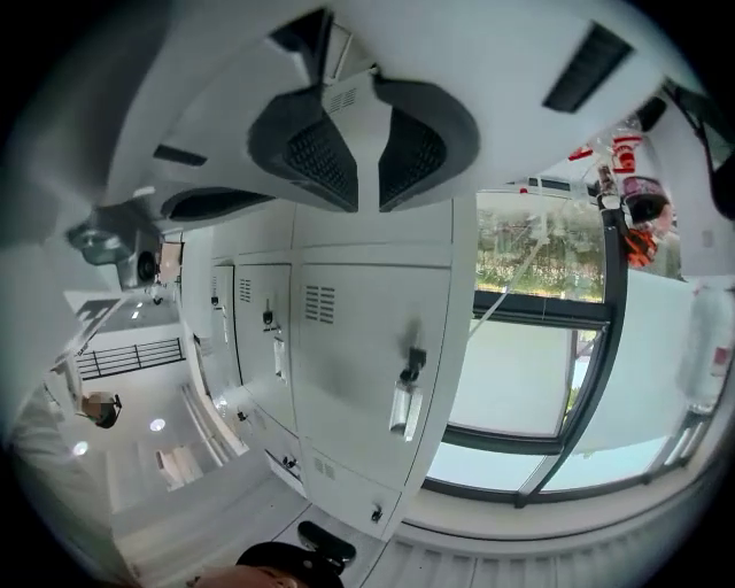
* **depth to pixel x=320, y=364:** 27 cm
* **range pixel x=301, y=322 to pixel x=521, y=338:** 95 cm
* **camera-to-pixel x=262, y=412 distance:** 41 cm
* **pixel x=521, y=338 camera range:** 66 cm
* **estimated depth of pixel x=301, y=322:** 29 cm
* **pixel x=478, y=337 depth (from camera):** 75 cm
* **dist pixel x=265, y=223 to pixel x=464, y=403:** 115 cm
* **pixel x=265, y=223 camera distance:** 34 cm
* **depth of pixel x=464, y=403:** 78 cm
